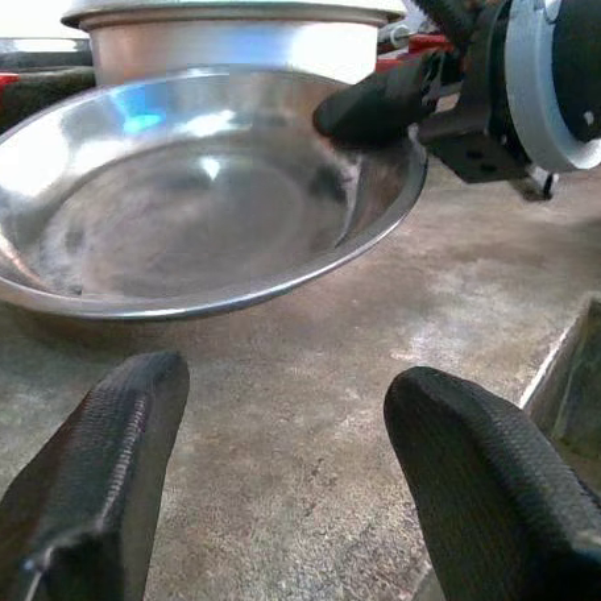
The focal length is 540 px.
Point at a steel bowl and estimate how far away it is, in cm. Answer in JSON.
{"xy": [143, 38], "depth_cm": 31.3}
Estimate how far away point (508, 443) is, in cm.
6.8
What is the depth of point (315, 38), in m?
0.32
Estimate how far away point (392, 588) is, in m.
0.10
